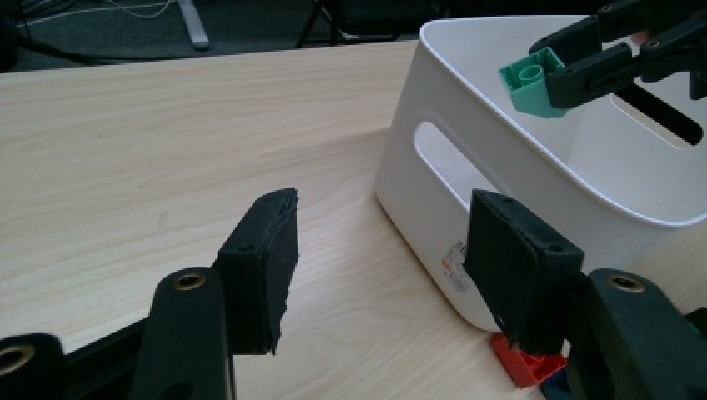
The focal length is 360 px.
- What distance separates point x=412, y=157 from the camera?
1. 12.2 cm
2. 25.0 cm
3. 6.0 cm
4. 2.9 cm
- 2. 25.0 cm
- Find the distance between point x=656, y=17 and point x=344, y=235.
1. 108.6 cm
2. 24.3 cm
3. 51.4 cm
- 2. 24.3 cm
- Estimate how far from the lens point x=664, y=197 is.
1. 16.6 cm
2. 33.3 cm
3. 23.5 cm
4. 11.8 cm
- 2. 33.3 cm
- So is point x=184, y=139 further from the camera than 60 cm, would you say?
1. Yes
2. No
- 2. No
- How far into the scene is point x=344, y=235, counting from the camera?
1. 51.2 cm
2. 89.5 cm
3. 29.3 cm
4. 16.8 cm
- 3. 29.3 cm
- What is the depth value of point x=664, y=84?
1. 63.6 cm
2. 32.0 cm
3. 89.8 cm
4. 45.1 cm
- 2. 32.0 cm
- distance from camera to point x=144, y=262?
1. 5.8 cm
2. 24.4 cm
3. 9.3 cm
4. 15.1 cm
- 2. 24.4 cm
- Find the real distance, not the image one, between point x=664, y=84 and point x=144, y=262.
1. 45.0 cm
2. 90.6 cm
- 1. 45.0 cm
